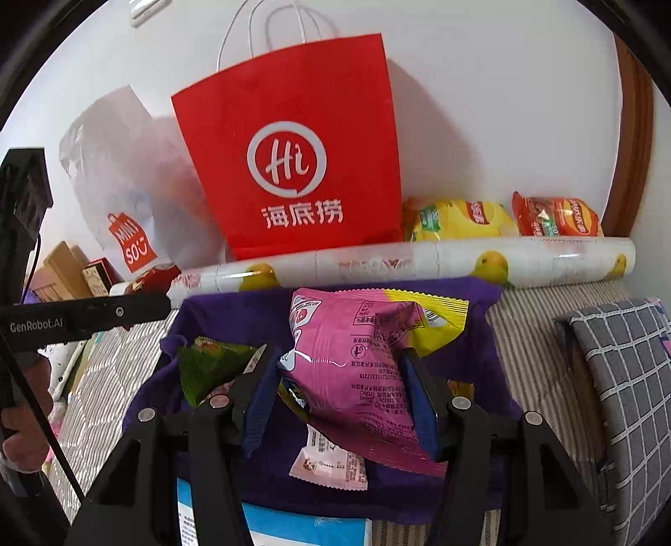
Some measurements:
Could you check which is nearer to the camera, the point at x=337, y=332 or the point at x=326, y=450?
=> The point at x=337, y=332.
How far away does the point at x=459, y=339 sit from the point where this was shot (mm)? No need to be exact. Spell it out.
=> Two hundred sixteen millimetres.
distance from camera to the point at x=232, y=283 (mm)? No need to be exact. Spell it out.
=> Two hundred seventy-seven millimetres.
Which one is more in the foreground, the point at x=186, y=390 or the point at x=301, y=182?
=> The point at x=186, y=390.
